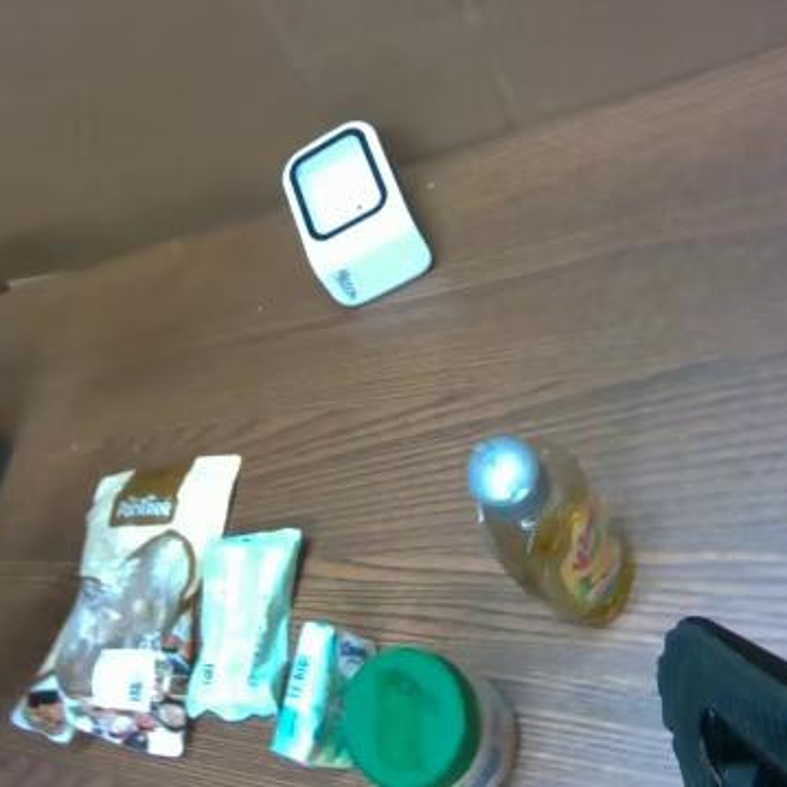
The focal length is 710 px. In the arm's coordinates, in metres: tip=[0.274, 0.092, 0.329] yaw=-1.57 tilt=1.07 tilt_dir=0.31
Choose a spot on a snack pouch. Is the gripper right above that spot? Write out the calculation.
Snack pouch: pixel (248, 582)
Going straight down, the gripper lands at: (662, 783)
Error right in the picture ≈ -0.237 m
Error up in the picture ≈ 0.127 m
Picture right, in the arm's axes = (cos(yaw), sin(yaw)) = (cos(-1.57), sin(-1.57)) = (0.001, -1.000)
Picture up, in the arm's axes = (-sin(yaw), cos(yaw)) = (1.000, 0.001)
Move = error right · picture right + error up · picture up = -0.237 · (0.001, -1.000) + 0.127 · (1.000, 0.001) = (0.127, 0.237) m
Goal = tip + move = (0.274, 0.092) + (0.127, 0.237) = (0.401, 0.329) m
Distance to move = √(0.127² + 0.237²) = 0.269 m
Lined up (within 0.02 m)? 0.269 ≥ 0.02, so no
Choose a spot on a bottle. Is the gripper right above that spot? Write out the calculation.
Bottle: pixel (555, 533)
Going straight down, the gripper lands at: (662, 783)
Error right in the picture ≈ -0.008 m
Error up in the picture ≈ 0.089 m
Picture right, in the arm's axes = (cos(yaw), sin(yaw)) = (cos(-1.57), sin(-1.57)) = (0.001, -1.000)
Picture up, in the arm's axes = (-sin(yaw), cos(yaw)) = (1.000, 0.001)
Move = error right · picture right + error up · picture up = -0.008 · (0.001, -1.000) + 0.089 · (1.000, 0.001) = (0.089, 0.008) m
Goal = tip + move = (0.274, 0.092) + (0.089, 0.008) = (0.363, 0.100) m
Distance to move = √(0.089² + 0.008²) = 0.089 m
Lined up (within 0.02 m)? 0.089 ≥ 0.02, so no
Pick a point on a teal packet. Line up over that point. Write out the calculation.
Teal packet: pixel (332, 654)
Going straight down, the gripper lands at: (662, 783)
Error right in the picture ≈ -0.159 m
Error up in the picture ≈ 0.068 m
Picture right, in the arm's axes = (cos(yaw), sin(yaw)) = (cos(-1.57), sin(-1.57)) = (0.001, -1.000)
Picture up, in the arm's axes = (-sin(yaw), cos(yaw)) = (1.000, 0.001)
Move = error right · picture right + error up · picture up = -0.159 · (0.001, -1.000) + 0.068 · (1.000, 0.001) = (0.068, 0.159) m
Goal = tip + move = (0.274, 0.092) + (0.068, 0.159) = (0.342, 0.251) m
Distance to move = √(0.068² + 0.159²) = 0.173 m
Lined up already (within 0.02 m)? 0.173 ≥ 0.02, so no
